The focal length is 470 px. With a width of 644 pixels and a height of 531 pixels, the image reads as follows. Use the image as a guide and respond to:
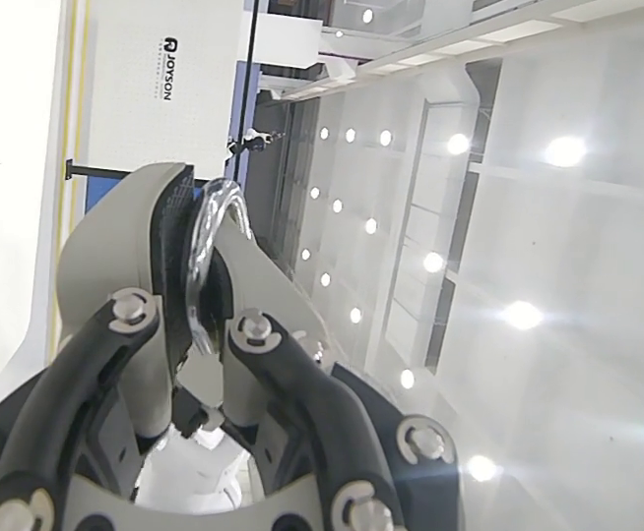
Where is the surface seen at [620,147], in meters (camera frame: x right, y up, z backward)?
(2.517, 1.012, -4.492)

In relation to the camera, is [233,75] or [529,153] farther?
[529,153]

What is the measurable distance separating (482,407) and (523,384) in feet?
1.892

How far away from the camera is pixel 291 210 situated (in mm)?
7954

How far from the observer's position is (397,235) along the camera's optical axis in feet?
21.451

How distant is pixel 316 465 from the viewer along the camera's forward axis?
73mm

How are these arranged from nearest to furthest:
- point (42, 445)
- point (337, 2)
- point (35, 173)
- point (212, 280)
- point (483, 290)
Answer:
point (42, 445) < point (212, 280) < point (35, 173) < point (483, 290) < point (337, 2)

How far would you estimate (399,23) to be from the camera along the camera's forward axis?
6.142m

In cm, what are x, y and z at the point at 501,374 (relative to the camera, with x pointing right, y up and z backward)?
(178.5, -109.0, -542.9)

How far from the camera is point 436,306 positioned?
6.168 m

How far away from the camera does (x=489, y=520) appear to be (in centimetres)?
548.8

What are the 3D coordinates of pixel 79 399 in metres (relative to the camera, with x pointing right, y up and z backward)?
(-0.039, -0.022, -0.072)

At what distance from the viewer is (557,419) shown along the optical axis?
194.75 inches

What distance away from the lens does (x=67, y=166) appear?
2848 mm

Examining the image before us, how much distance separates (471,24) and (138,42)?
3.596 meters

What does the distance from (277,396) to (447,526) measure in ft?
0.098

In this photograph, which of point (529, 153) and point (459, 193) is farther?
point (459, 193)

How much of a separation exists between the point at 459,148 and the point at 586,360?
255.6 centimetres

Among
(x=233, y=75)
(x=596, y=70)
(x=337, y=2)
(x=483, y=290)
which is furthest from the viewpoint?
(x=337, y=2)

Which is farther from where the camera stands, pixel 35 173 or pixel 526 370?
pixel 526 370

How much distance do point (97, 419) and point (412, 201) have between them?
6533 millimetres

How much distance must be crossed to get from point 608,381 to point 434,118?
10.960 feet

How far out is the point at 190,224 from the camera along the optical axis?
11.7 centimetres
